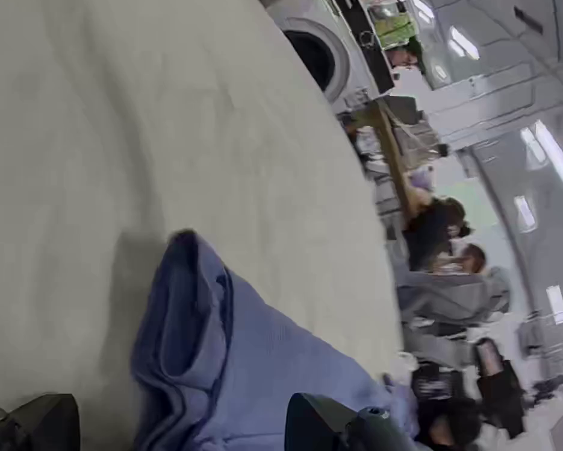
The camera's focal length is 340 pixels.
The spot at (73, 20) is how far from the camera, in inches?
5.2
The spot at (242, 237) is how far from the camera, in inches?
9.0
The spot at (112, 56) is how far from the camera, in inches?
6.0
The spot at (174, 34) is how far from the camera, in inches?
9.0
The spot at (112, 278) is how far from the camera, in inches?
4.7
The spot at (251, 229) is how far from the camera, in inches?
9.7
